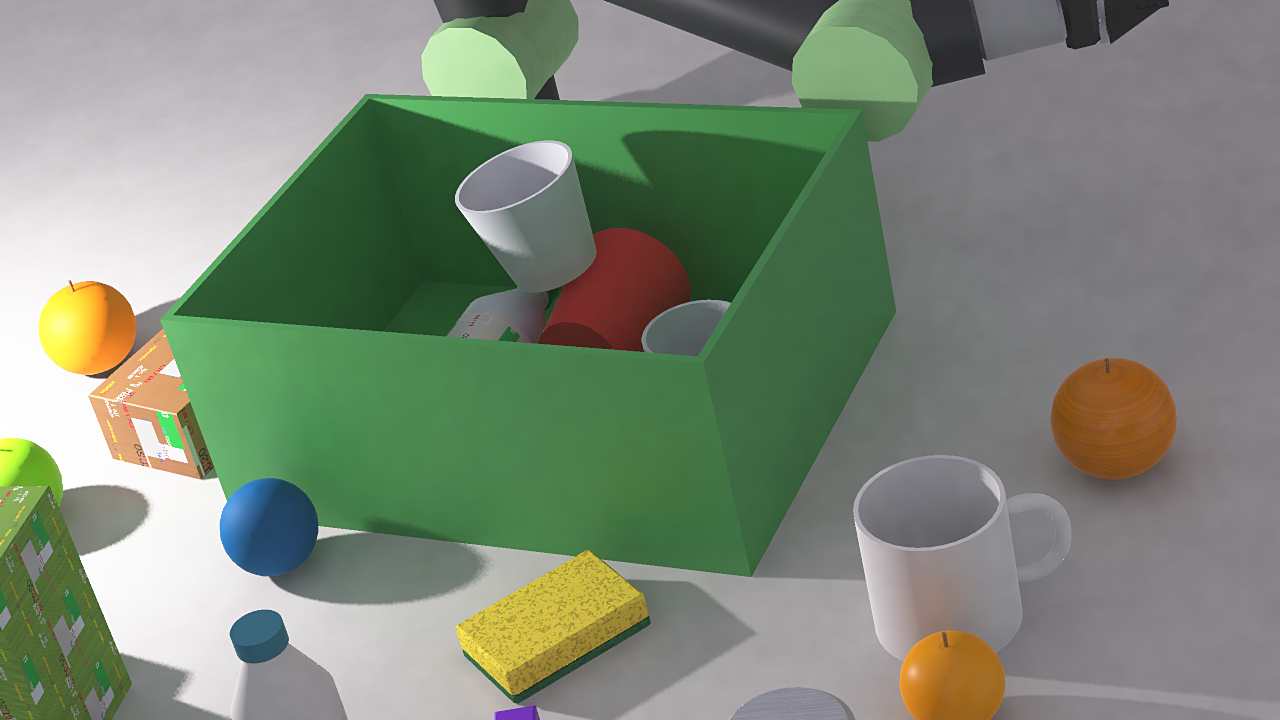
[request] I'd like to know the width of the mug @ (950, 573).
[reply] ~0.13m
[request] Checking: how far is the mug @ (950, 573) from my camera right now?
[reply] ~1.47m
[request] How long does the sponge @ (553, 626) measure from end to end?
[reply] ~0.11m
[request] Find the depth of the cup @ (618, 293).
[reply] ~1.78m
